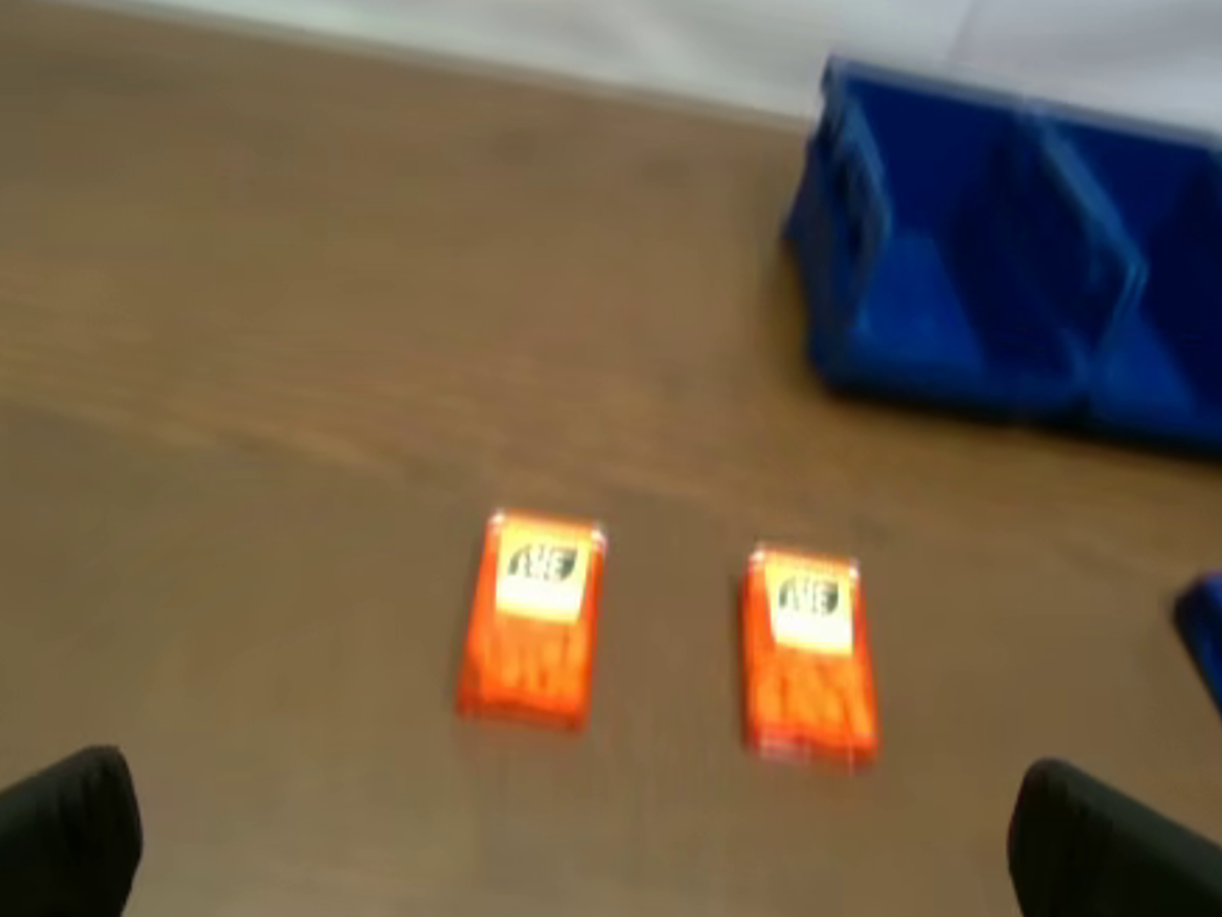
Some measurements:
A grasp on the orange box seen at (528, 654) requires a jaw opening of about 0.035 m.
